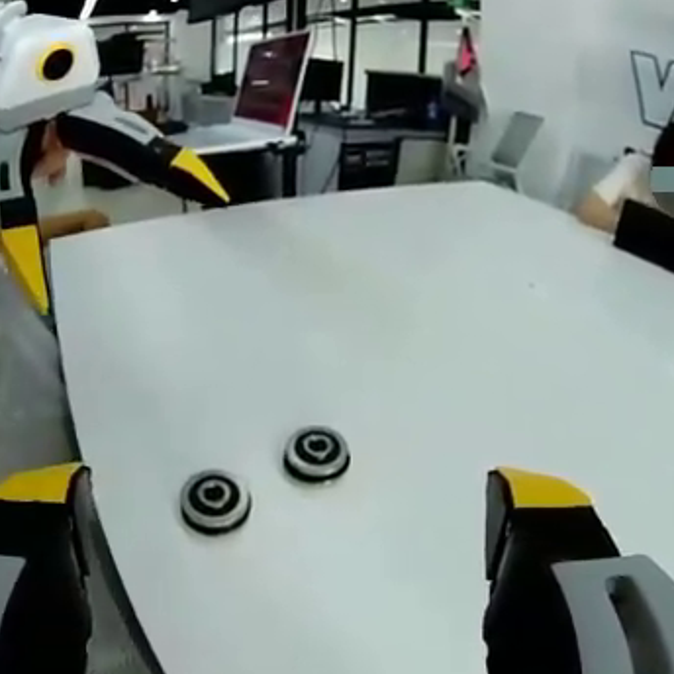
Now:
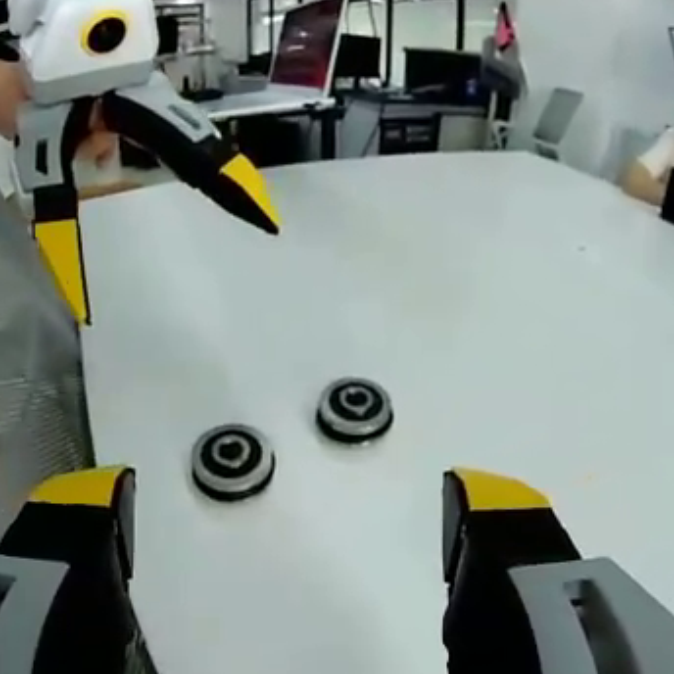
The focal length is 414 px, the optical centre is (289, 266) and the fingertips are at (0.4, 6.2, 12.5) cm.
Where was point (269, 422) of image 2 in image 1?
[242, 464]
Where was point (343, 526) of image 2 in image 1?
[312, 553]
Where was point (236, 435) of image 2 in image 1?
[217, 480]
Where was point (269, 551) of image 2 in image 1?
[252, 582]
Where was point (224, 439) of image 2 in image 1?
[207, 484]
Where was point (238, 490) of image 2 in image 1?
[221, 526]
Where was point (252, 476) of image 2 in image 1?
[233, 514]
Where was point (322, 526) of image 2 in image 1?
[294, 554]
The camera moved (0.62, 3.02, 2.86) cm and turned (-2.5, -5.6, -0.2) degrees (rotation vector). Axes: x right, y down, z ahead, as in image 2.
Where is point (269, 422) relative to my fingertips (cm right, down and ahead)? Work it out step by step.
Match in image 1: (242, 464)
Lens distortion: too large to triangulate
Depth by eye ≈ 23.6 cm
Right of the camera ≈ -1.2 cm
Down from the camera ≈ 9.4 cm
Offset = (right, down, depth) - fingertips = (-1.2, 9.4, 23.6) - (0.4, 6.2, 12.5) = (-1.6, 3.2, 11.1) cm
If I closed now, would that point be between the fingertips? no
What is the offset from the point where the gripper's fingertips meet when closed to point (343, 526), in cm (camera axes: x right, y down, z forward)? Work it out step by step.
Match in image 1: (312, 553)
Lens distortion: too large to triangulate
Depth by eye ≈ 17.4 cm
Right of the camera ≈ 2.7 cm
Down from the camera ≈ 12.8 cm
Offset = (right, down, depth) - fingertips = (2.7, 12.8, 17.4) - (0.4, 6.2, 12.5) = (2.3, 6.6, 4.9) cm
If I closed now, would that point be between the fingertips? no
